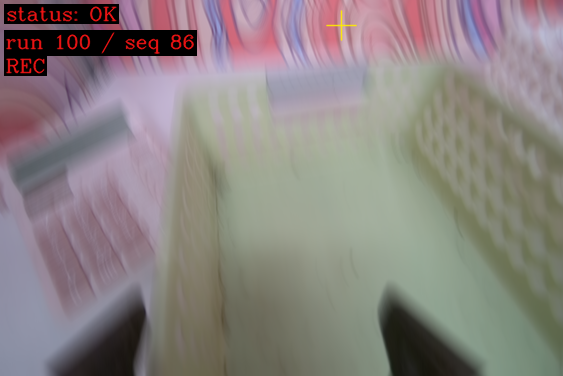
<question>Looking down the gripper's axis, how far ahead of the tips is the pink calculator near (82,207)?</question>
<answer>Approximately 101 mm.</answer>
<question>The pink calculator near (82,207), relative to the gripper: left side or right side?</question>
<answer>That's left.</answer>
